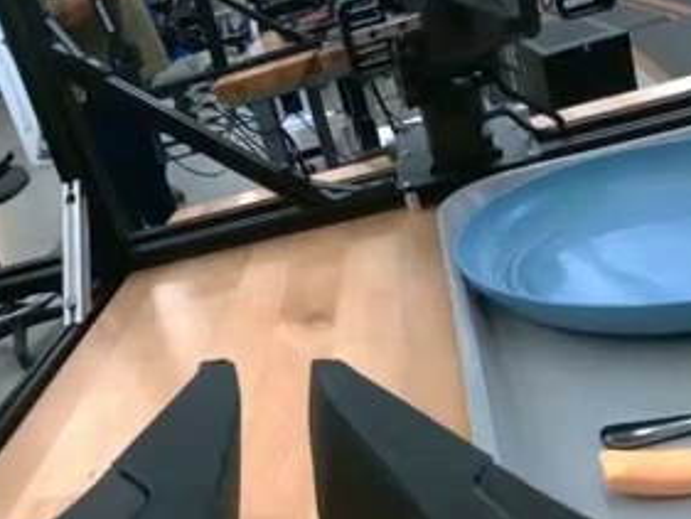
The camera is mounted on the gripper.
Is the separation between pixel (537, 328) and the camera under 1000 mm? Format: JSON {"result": true}
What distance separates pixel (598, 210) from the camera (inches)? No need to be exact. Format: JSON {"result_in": 24}
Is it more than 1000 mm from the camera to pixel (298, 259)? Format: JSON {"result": false}
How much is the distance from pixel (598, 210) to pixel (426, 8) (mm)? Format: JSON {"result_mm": 189}
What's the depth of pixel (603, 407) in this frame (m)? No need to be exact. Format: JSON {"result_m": 0.42}
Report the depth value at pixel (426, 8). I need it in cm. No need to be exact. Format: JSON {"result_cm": 57}
